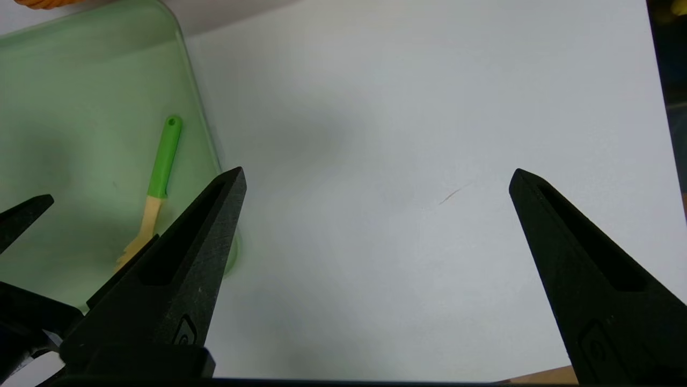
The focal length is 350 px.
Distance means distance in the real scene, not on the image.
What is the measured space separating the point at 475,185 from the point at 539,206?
0.232 meters

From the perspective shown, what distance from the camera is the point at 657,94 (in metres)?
0.310

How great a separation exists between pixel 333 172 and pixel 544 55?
0.217m

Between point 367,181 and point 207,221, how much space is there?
0.793 ft

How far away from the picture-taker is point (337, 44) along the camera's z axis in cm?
31.7

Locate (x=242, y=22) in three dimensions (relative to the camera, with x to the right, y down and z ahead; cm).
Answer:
(-9.6, -15.9, 31.9)

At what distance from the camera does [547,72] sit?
1.022 feet

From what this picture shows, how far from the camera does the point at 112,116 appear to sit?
1.082 ft

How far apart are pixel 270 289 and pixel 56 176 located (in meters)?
0.236

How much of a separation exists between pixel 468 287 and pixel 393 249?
81 mm

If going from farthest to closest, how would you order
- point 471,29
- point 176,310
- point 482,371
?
point 482,371 → point 471,29 → point 176,310

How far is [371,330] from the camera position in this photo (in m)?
0.339

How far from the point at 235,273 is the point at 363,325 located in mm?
134

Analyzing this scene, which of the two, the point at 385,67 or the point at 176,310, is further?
the point at 385,67

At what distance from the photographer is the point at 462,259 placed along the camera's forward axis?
32.9 centimetres

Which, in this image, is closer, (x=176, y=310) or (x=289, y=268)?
(x=176, y=310)

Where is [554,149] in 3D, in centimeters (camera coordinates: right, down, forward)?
(19.0, -4.3, 31.7)

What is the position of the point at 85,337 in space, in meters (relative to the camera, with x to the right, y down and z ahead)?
(-0.046, 0.025, 0.061)

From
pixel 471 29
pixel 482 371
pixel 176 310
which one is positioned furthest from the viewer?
pixel 482 371

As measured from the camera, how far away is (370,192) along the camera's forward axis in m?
0.327

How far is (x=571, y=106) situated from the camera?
1.027 feet

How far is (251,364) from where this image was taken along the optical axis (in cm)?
34.7
